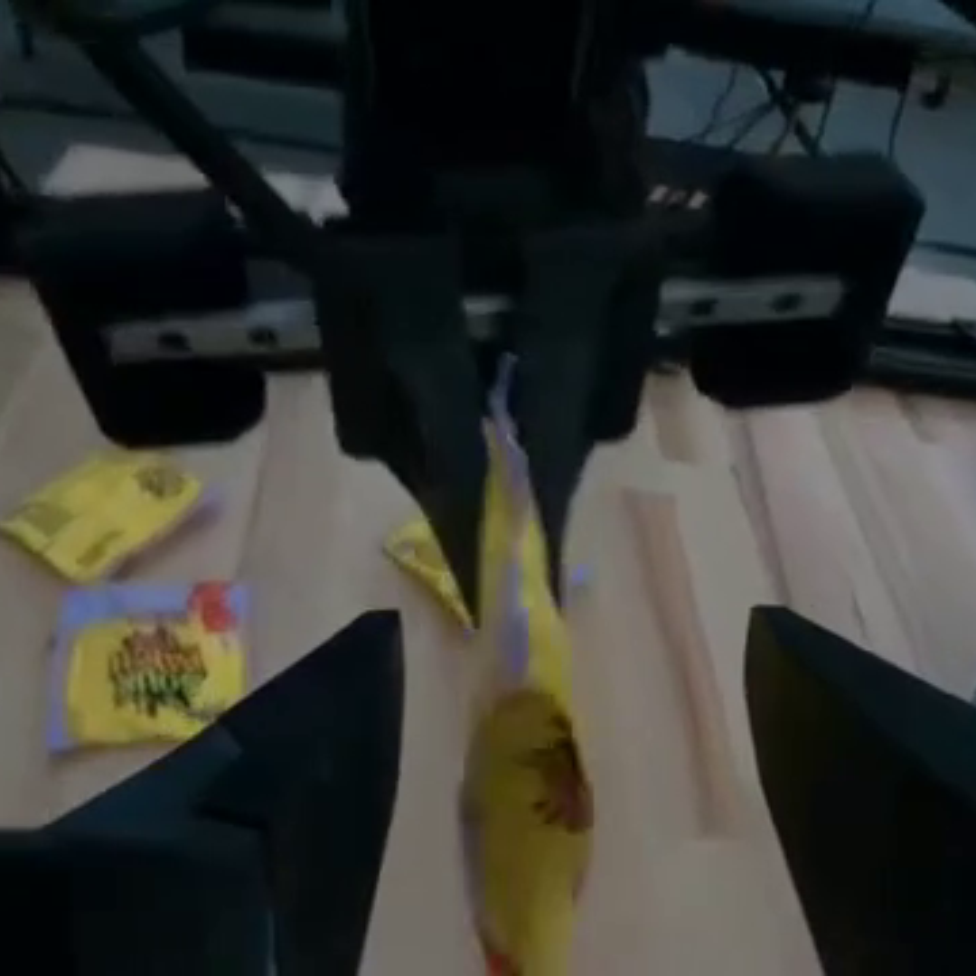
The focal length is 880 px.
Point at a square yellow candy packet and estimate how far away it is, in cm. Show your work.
Pixel: (147, 679)
Edge pixels: (52, 666), (245, 666)
Span in the image = 245 - 52 = 193 px
Real span ~ 7.9 cm
Depth = focal length * real span / span in the image = 880 * 7.9 / 193 = 36.0 cm
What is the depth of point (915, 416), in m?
0.606
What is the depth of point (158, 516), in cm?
42.3
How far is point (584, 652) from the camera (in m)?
0.420
